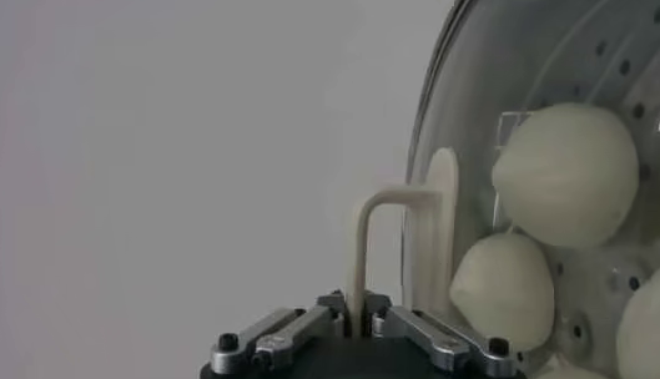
<question>Can you measure the spot at (127,299) to the spot at (10,372)? I need it in centimeters. Roughly is fine.</question>
<answer>16 centimetres</answer>
<question>Check whether the distance from the camera to the spot at (217,91) is below 24 centimetres. (yes/no)</question>
<answer>No</answer>
<question>does the spot at (172,283) sit further than 30 centimetres away from the lens
(yes/no)</question>
<answer>Yes</answer>
<question>How long would a straight line from the spot at (33,33) to the spot at (202,15) be? I need it in centimeters. Roughly is fine.</question>
<answer>21 centimetres</answer>
<question>Could you work out the distance between the spot at (217,91) and the spot at (281,132)? I need it in centimeters. Roughly is fine.</question>
<answer>9 centimetres</answer>
<question>For this image, determine the depth of the spot at (10,372). I need it in centimeters. Roughly is fine.</question>
<answer>50 centimetres</answer>
<question>The spot at (33,33) is how far from the camera? I need it in centimeters. Roughly is fine.</question>
<answer>51 centimetres</answer>
<question>Depth to the spot at (202,15), please. I need it in centimeters. Roughly is fine.</question>
<answer>52 centimetres</answer>
